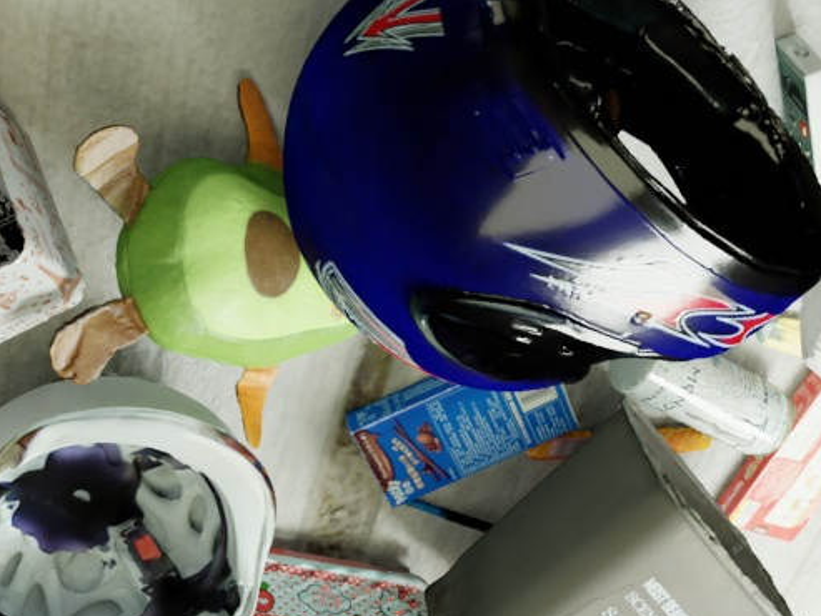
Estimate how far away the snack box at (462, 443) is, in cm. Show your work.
Opposite edges: (372, 472), (561, 386)
Real size ≈ 15.5 cm
Apparent size = √((561 - 372)² + (472 - 386)²) = 208 px
Focal length ≈ 1530 px
Depth = focal length · real size / apparent size = 1530 · 15.5 / 208 = 114.0 cm
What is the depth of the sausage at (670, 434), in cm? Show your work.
Opposite edges: (526, 450), (712, 442)
Real size ≈ 14.5 cm
Apparent size = √((712 - 526)² + (450 - 442)²) = 186 px
Depth = focal length · real size / apparent size = 1530 · 14.5 / 186 = 119.3 cm
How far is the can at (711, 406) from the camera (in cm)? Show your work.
Opposite edges: (611, 361), (787, 434)
Real size ≈ 14.4 cm
Apparent size = √((787 - 611)² + (434 - 361)²) = 191 px
Depth = focal length · real size / apparent size = 1530 · 14.4 / 191 = 115.4 cm
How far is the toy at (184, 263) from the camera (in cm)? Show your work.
Opposite edges: (249, 78), (249, 444)
Real size ≈ 22.6 cm
Apparent size = 444 - 78 = 366 px
Depth = focal length · real size / apparent size = 1530 · 22.6 / 366 = 94.5 cm
